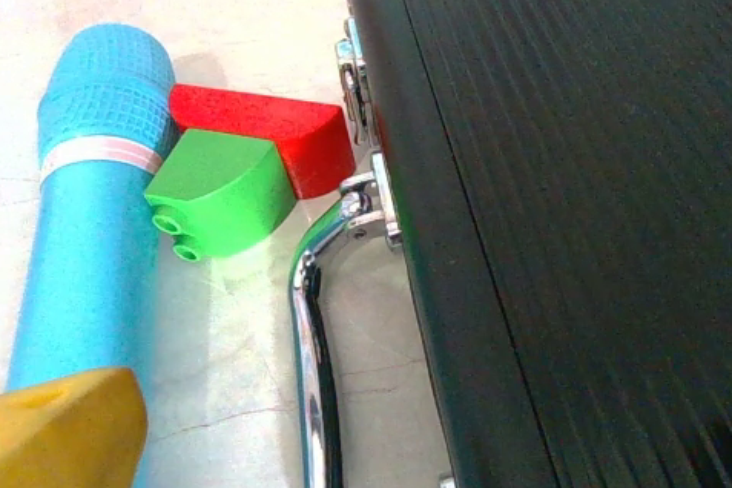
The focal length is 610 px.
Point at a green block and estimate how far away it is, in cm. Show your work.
Pixel: (220, 192)
Opposite edges: (154, 220), (280, 157)
Apparent span = √((280 - 154)² + (220 - 157)²) = 141 px
True span ≈ 4.2 cm
Distance from the camera = focal length × true span / apparent span = 610 × 4.2 / 141 = 18.2 cm
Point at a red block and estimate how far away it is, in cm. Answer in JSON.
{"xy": [309, 131], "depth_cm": 19.6}
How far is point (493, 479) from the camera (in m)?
0.096
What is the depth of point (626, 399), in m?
0.101
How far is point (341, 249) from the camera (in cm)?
19.6
